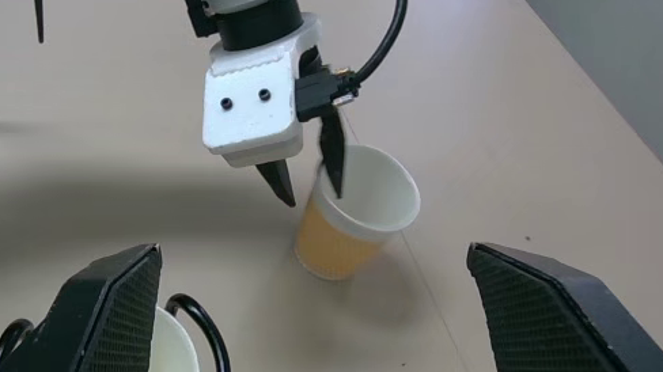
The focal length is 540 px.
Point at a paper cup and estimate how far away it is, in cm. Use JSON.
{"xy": [341, 235], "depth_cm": 35.6}
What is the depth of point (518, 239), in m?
0.488
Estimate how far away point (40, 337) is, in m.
0.069
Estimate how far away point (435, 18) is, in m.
0.689
